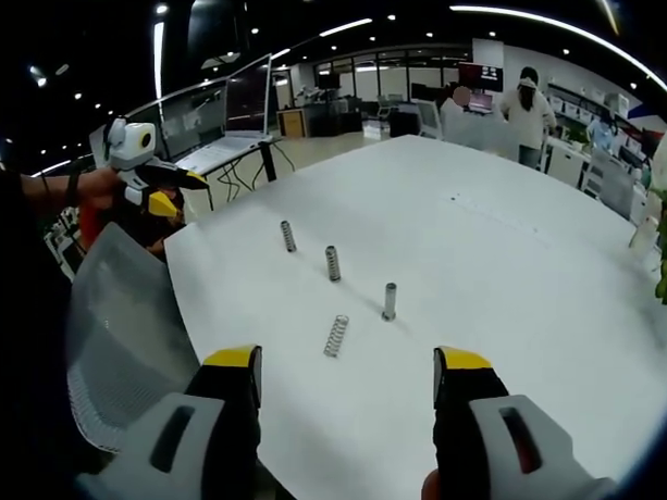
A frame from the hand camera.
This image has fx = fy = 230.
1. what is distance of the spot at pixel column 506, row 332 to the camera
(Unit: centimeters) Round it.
Roughly 22 centimeters from the viewpoint.
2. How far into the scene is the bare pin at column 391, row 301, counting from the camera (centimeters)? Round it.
Looks like 25 centimeters.
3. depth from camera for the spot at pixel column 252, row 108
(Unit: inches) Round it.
I'd say 21 inches.
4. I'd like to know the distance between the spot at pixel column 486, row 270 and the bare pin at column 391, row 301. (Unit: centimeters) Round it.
It comes to 19 centimeters.
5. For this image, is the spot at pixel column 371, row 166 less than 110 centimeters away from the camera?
yes
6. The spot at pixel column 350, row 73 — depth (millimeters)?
Around 4719 millimeters.
